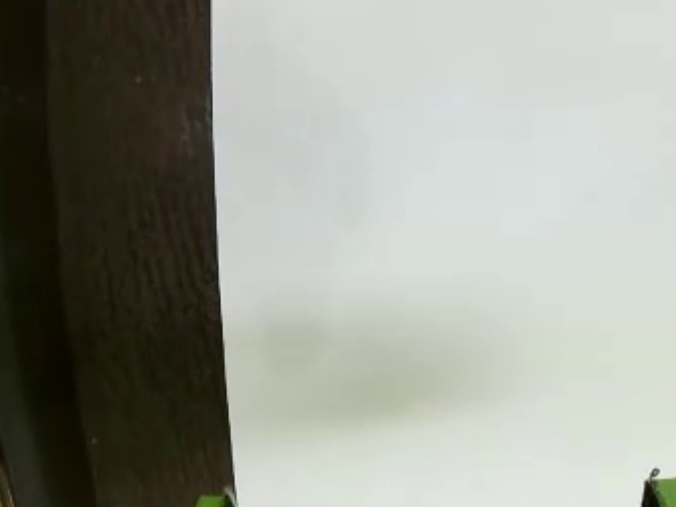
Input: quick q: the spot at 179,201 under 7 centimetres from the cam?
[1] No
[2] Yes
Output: 1
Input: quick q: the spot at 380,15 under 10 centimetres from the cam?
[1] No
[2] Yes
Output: 1
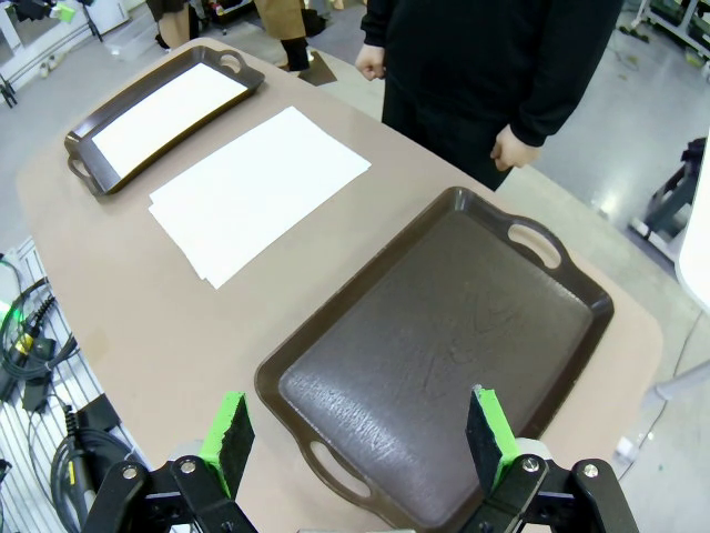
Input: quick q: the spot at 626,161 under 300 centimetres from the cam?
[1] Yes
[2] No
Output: 1
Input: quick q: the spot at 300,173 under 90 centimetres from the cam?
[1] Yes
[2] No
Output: 1
